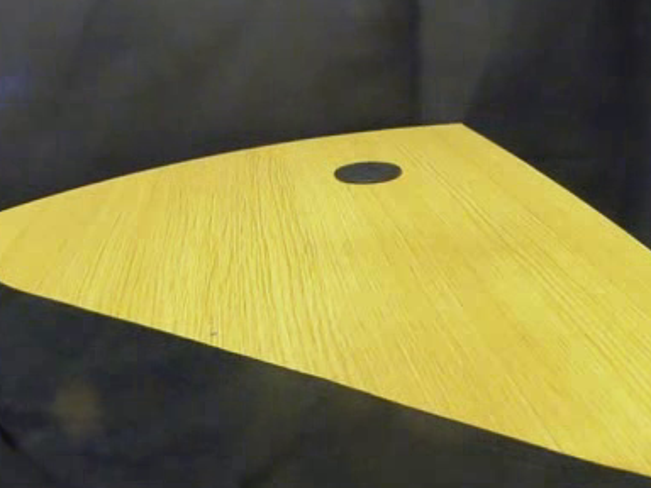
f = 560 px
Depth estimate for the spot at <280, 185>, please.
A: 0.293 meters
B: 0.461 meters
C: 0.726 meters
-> B
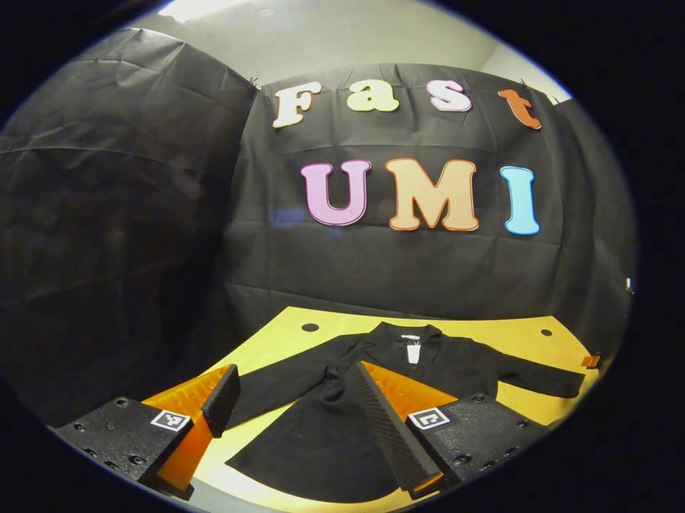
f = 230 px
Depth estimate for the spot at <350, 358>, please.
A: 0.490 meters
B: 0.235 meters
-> A
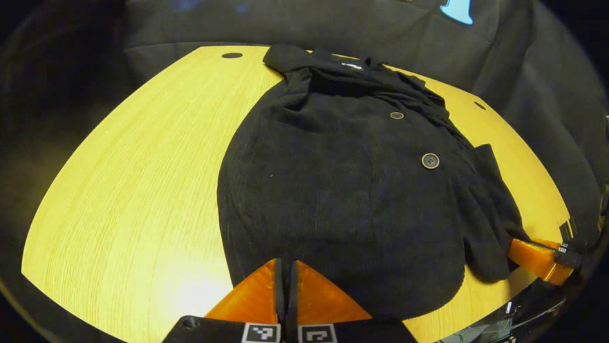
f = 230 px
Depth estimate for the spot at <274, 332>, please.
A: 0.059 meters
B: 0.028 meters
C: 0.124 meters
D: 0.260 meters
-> A
